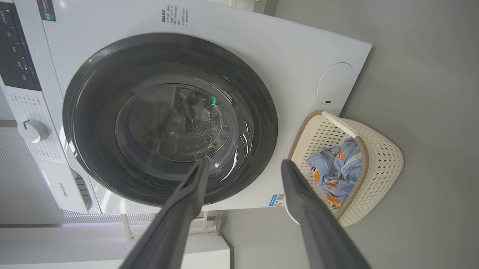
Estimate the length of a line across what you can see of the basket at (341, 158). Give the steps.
True size: about 24.0 cm
Endpoints: (304, 121), (381, 198)
Size in the image = sqrt((381 - 304)^2 + (198 - 121)^2) = 109 px
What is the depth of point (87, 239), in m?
1.381
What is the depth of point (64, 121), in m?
0.363
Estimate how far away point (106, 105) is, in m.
0.387
